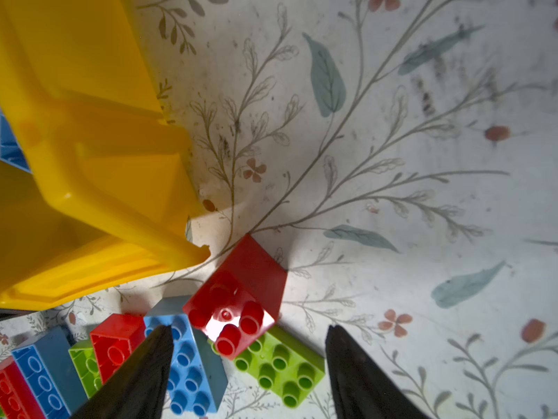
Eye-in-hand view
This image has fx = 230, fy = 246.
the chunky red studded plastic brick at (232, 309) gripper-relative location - left: 9 millimetres, up: 8 millimetres, forward: 7 millimetres
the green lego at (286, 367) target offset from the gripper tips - right: 18 millimetres, down: 42 millimetres, forward: 15 millimetres
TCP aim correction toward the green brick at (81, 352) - left: 132 millimetres, down: 88 millimetres
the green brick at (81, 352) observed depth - 181 millimetres
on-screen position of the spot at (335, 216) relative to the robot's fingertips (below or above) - above
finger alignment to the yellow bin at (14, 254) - left: 140 millimetres, up: 3 millimetres
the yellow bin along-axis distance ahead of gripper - 47 millimetres
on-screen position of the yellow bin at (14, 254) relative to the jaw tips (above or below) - above
